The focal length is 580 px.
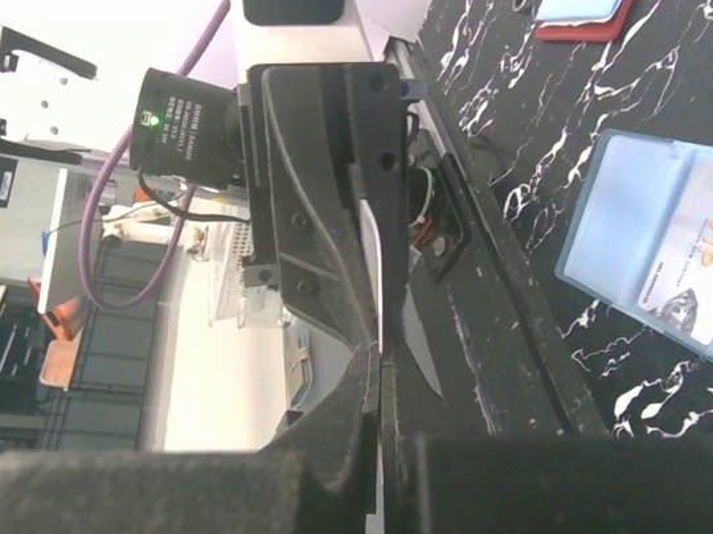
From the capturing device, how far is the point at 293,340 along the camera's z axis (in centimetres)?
101.6

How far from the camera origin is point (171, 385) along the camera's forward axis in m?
2.547

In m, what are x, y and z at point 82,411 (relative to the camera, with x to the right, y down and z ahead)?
(-1.084, 0.577, 2.325)

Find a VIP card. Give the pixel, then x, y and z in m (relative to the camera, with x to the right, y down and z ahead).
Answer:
[709, 253], at (0.180, -0.007, 0.281)

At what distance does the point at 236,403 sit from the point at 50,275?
163.9cm

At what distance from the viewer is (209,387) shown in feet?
8.509

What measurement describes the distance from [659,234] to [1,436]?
9.461ft

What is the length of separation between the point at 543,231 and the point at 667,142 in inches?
4.88

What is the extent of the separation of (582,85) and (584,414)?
0.238 m

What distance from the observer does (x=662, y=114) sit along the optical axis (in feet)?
1.115

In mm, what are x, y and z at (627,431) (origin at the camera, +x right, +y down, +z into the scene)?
(158, 96, 322)

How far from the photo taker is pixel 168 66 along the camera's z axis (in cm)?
79.7

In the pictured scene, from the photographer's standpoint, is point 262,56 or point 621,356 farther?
point 621,356

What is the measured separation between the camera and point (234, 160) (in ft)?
1.001

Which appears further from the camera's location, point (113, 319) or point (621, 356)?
point (113, 319)

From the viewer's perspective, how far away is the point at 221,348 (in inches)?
108.83

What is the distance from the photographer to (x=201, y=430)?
2443 millimetres

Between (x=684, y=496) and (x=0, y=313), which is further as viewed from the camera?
(x=0, y=313)
